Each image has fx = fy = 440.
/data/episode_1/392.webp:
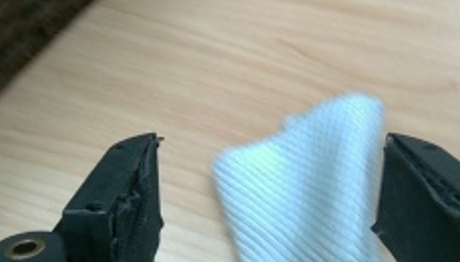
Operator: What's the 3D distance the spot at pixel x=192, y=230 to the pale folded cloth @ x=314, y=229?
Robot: roughly 2.0 in
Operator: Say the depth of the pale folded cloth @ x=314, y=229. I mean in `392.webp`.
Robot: roughly 6.7 in
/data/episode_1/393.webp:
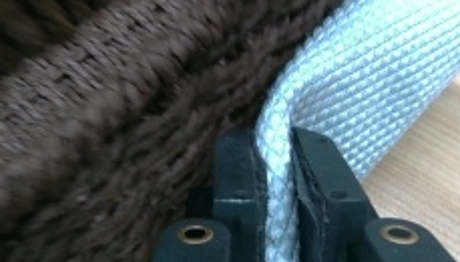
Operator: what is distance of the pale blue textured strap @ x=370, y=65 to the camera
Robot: roughly 4.4 in
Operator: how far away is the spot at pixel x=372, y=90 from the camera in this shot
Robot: roughly 4.6 in
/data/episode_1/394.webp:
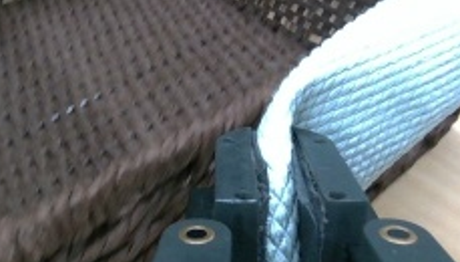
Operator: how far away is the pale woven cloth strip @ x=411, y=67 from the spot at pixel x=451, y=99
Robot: roughly 1.2 in
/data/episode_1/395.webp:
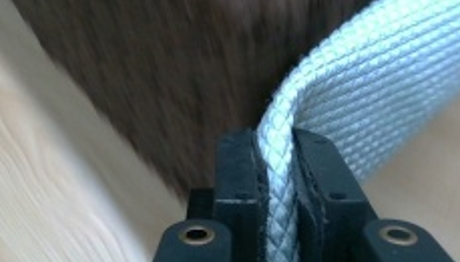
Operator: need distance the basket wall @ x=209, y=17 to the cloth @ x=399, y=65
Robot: roughly 2.3 in
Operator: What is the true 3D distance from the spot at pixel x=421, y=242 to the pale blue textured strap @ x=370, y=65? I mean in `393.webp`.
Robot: roughly 2.3 in
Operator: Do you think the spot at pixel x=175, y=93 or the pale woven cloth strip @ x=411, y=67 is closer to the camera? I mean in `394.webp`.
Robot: the pale woven cloth strip @ x=411, y=67
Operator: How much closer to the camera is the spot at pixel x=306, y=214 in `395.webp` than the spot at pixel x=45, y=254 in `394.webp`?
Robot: 1.8 in
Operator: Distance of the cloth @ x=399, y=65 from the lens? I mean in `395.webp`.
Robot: roughly 4.8 in
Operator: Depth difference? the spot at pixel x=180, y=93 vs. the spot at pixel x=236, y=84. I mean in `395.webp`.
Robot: roughly 2.1 in
